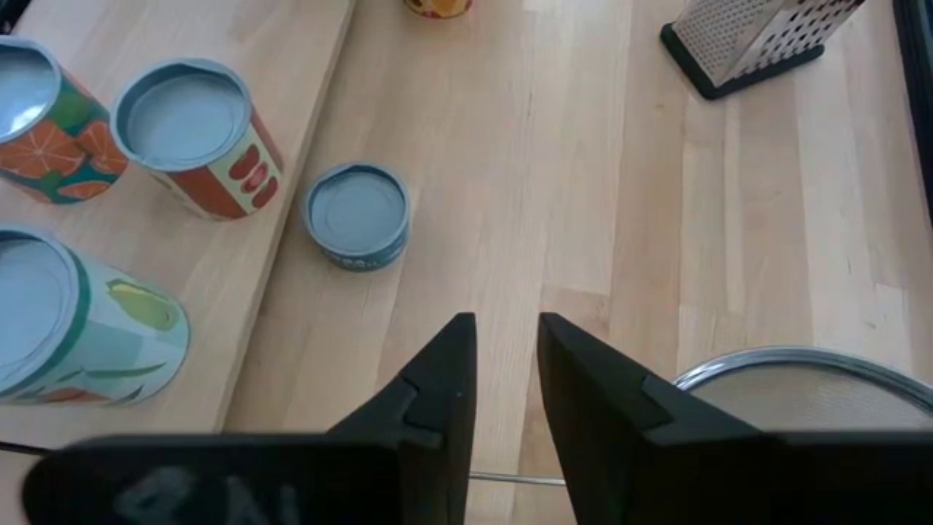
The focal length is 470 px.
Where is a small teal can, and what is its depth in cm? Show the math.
Pixel: (357, 203)
Opposite edges: (357, 164), (357, 270)
Size in pixels = 270 - 164 = 106 px
Actual size: about 6.8 cm
Depth = focal length * actual size / size in pixels = 470 * 6.8 / 106 = 30.2 cm
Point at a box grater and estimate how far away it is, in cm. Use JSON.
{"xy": [736, 41], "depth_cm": 33.8}
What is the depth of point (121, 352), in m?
0.195
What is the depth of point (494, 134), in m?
0.352
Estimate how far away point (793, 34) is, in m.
0.346
